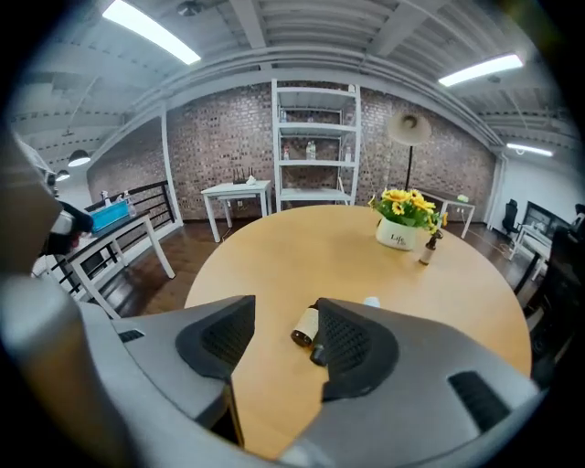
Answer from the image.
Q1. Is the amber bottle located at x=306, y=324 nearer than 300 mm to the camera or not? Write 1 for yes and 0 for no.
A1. 1

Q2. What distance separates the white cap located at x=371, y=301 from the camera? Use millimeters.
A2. 192 mm

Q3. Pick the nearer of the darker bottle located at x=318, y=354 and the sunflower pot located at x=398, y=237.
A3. the darker bottle

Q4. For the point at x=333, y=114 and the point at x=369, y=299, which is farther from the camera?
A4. the point at x=333, y=114

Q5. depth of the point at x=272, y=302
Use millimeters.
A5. 237 mm

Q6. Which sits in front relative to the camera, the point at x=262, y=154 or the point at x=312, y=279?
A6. the point at x=312, y=279

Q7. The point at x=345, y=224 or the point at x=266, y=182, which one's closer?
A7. the point at x=345, y=224

